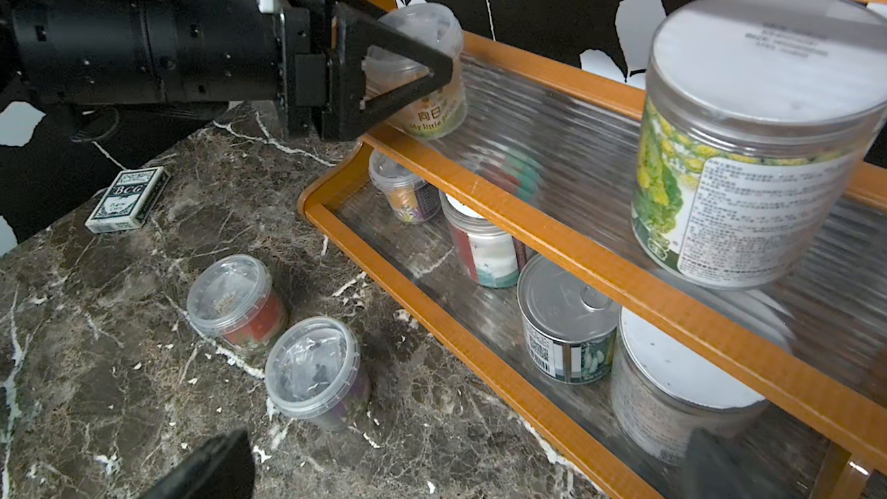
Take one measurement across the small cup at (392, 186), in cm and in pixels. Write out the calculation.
Real span: about 8.1 cm
Opposite edges: (368, 170), (435, 215)
Apparent span = sqrt((435 - 368)^2 + (215 - 170)^2) = 81 px
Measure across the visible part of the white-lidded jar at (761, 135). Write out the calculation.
Real span: about 8.4 cm
Opposite edges: (649, 67), (845, 186)
Apparent span = sqrt((845 - 649)^2 + (186 - 67)^2) = 229 px
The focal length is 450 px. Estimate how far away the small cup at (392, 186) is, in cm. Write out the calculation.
Depth = focal length * real span / apparent span = 450 * 8.1 / 81 = 45.0 cm
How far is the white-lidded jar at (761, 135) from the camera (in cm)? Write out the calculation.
Depth = focal length * real span / apparent span = 450 * 8.4 / 229 = 16.5 cm
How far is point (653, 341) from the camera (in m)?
0.24
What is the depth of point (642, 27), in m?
0.53
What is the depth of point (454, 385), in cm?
36.9
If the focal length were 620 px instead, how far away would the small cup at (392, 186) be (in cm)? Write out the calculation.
Depth = focal length * real span / apparent span = 620 * 8.1 / 81 = 62.0 cm
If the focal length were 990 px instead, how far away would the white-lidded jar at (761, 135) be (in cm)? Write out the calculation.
Depth = focal length * real span / apparent span = 990 * 8.4 / 229 = 36.3 cm
